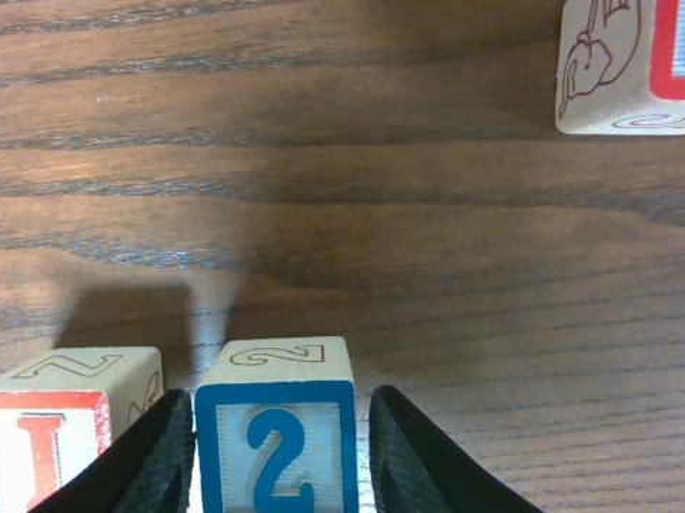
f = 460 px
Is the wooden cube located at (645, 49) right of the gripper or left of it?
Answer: Right.
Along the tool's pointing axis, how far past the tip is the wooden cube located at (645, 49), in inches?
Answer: ~0.5in.
